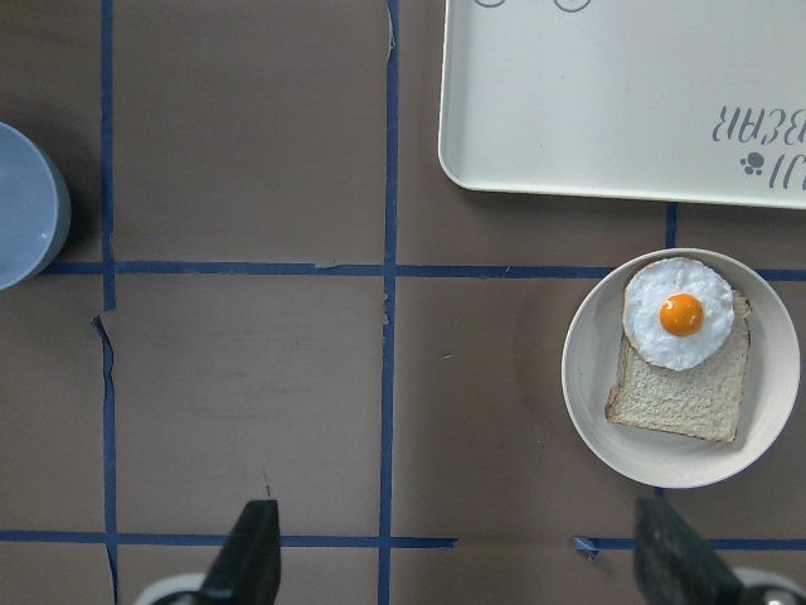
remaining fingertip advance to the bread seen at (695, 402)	0.327m
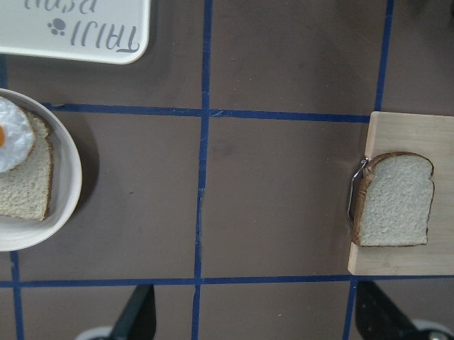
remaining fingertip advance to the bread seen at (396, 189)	0.291m
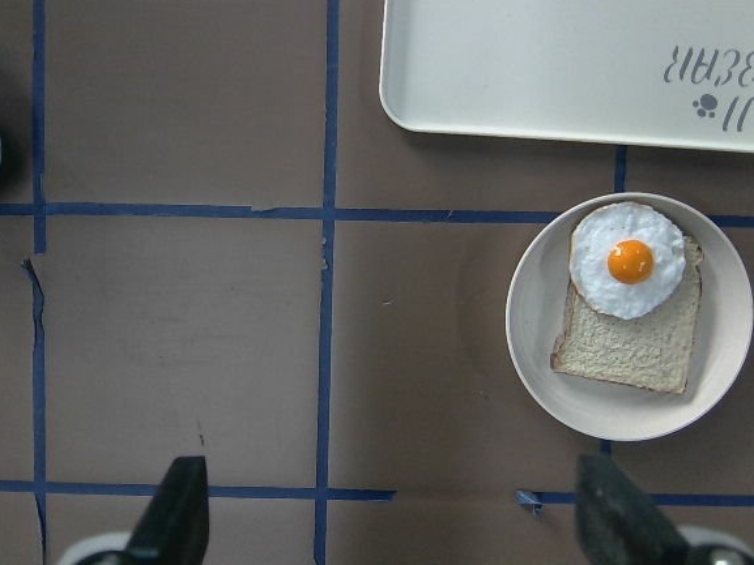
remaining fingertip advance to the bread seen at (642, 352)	0.327m
